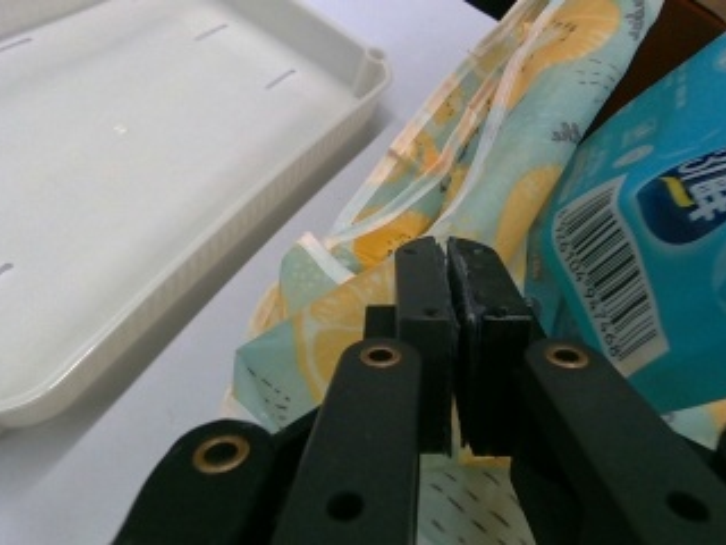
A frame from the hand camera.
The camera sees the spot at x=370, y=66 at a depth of 36 centimeters.
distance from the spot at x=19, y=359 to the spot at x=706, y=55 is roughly 28 centimeters
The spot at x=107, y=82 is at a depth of 32 centimeters.
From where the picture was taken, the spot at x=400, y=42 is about 45 centimeters away.
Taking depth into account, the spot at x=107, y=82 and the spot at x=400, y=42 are 25 centimeters apart.
